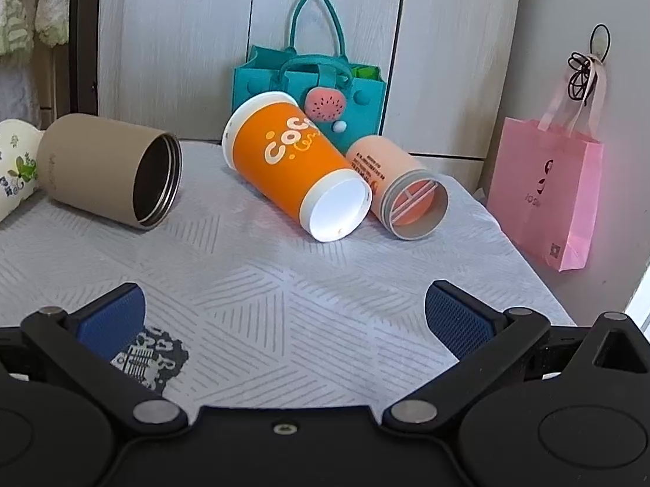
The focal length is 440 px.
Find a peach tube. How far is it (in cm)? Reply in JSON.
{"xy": [402, 187], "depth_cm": 33.4}
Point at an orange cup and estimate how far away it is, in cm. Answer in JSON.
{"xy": [296, 163], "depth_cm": 33.5}
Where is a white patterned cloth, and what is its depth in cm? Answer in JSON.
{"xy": [279, 266], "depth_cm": 29.9}
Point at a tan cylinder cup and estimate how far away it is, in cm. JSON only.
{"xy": [112, 169], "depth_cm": 28.3}
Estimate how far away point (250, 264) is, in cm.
29.7
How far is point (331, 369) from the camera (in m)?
0.22
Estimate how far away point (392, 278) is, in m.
0.30
